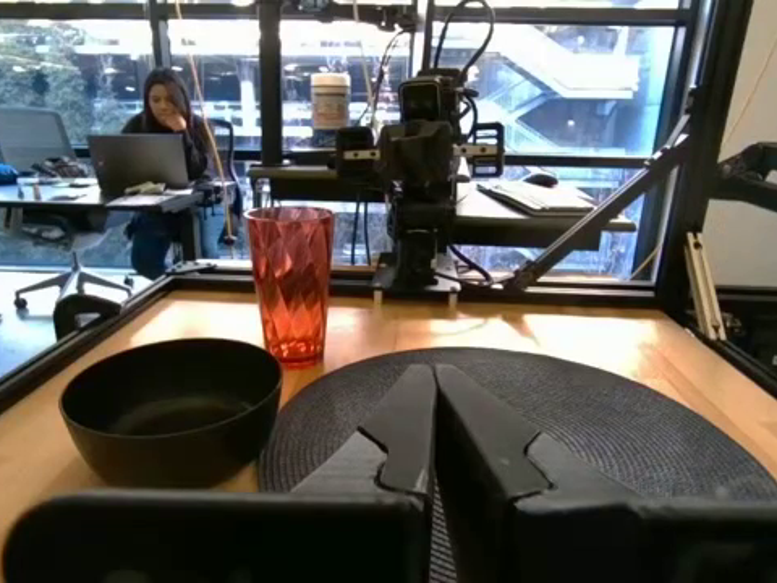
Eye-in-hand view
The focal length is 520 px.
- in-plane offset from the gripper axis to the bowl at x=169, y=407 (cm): left by 19 and down by 20
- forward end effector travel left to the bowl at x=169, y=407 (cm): 31
